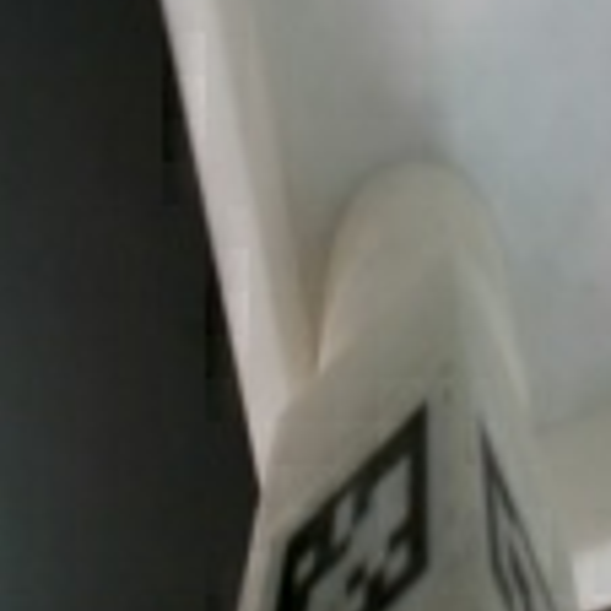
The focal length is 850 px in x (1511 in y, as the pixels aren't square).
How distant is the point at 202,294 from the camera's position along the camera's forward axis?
0.519 feet

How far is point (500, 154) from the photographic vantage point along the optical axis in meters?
0.15

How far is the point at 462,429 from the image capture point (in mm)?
87

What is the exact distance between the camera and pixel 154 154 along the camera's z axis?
15.3 cm

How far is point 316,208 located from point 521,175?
0.04 meters

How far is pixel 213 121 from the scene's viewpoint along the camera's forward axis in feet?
0.39

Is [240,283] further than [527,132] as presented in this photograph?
No

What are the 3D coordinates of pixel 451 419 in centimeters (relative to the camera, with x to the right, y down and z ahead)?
(1.5, 0.7, 8.9)

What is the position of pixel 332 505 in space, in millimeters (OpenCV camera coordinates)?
(3, 13, 96)

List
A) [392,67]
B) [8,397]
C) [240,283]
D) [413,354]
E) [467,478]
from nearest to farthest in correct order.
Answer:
[467,478], [413,354], [240,283], [392,67], [8,397]

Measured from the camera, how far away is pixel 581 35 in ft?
0.46

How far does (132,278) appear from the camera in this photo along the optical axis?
0.520 feet

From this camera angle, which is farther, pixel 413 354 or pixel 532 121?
pixel 532 121

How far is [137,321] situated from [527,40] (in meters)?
0.07

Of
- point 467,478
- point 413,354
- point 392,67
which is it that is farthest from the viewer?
point 392,67

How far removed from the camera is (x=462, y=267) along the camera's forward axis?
0.11 meters

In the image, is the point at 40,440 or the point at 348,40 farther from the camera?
the point at 40,440

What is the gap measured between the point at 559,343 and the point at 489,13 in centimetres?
3.7

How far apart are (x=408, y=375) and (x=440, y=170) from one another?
49 millimetres

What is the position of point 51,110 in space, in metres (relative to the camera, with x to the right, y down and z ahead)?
(-0.042, -0.018, 0.153)

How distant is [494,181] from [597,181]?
18 millimetres

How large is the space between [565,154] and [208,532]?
79 mm

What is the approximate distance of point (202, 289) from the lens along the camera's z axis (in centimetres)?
15.8
